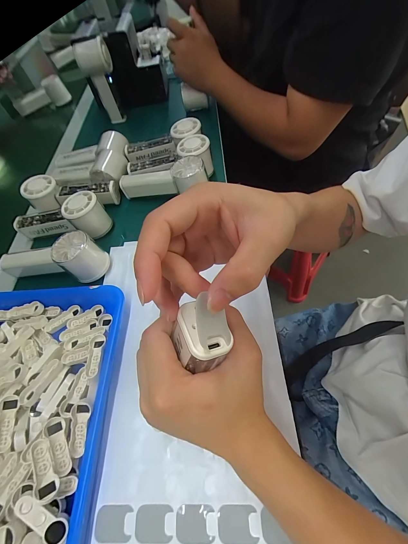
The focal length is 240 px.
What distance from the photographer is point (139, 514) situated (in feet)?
0.718

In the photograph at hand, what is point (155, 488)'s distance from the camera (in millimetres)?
227

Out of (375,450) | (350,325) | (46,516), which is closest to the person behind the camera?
(46,516)

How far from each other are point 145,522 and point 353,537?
171 millimetres

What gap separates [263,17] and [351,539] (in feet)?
2.401

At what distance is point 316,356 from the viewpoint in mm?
403

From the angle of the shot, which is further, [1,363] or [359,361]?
[359,361]

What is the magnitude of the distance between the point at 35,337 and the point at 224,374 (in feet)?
0.940

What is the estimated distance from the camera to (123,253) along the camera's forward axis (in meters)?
0.382

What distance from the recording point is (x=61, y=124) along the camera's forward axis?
0.773 meters

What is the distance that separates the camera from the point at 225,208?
0.488 feet

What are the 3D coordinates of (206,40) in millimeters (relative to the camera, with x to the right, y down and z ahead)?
(5, -435, 455)

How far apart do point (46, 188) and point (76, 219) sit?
10.7 centimetres

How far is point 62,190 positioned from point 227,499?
0.484 m

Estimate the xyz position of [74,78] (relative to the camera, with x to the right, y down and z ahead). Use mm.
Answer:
(-496, -741, 926)

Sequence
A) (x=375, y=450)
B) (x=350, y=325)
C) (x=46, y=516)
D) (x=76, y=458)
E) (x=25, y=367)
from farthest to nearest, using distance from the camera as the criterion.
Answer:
(x=350, y=325) > (x=375, y=450) > (x=25, y=367) > (x=76, y=458) > (x=46, y=516)

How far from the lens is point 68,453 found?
0.775 feet

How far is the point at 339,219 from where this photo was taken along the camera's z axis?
28.3 cm

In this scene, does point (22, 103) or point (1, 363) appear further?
point (22, 103)

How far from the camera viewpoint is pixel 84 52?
0.515 meters

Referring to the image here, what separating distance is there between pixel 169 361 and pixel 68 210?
12.51 inches

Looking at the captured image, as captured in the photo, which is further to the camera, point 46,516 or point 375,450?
point 375,450

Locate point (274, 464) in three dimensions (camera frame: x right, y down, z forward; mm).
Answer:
(45, 124, 157)
